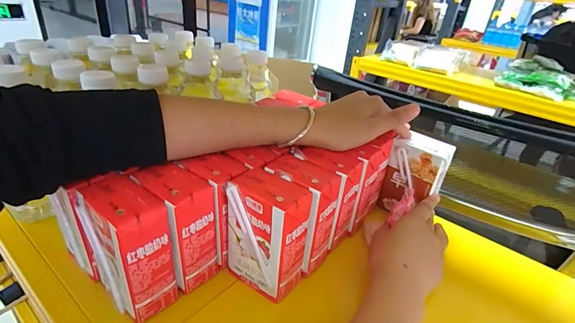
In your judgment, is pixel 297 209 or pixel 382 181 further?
pixel 382 181

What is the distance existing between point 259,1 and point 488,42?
1636mm

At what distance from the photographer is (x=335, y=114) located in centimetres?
34.4

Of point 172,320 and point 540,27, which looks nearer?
point 172,320

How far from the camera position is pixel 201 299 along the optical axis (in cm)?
29.9

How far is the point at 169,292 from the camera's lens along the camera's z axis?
284 millimetres

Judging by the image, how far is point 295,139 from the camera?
0.328 meters

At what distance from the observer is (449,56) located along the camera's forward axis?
124.6cm

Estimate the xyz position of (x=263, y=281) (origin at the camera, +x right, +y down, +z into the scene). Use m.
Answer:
(-0.022, 0.111, 0.299)

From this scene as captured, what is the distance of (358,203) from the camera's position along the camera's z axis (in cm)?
36.6

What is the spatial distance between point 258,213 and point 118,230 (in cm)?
10.4

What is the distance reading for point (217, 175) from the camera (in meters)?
0.294

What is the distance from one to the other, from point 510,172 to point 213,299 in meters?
1.636

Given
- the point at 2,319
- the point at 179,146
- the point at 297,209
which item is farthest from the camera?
the point at 2,319

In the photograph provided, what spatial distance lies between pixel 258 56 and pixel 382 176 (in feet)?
0.824

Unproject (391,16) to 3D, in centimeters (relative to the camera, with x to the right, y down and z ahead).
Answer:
(50.3, -70.0, 159.0)

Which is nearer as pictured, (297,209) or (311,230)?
(297,209)

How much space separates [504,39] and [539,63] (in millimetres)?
1200

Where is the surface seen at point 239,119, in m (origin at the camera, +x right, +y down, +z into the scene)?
(-0.045, -0.039, 0.305)

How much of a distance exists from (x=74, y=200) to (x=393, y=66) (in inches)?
51.08

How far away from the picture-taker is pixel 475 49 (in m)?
2.218

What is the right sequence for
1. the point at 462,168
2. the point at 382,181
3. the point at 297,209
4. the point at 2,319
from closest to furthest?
the point at 297,209
the point at 382,181
the point at 2,319
the point at 462,168

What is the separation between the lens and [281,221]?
0.853ft
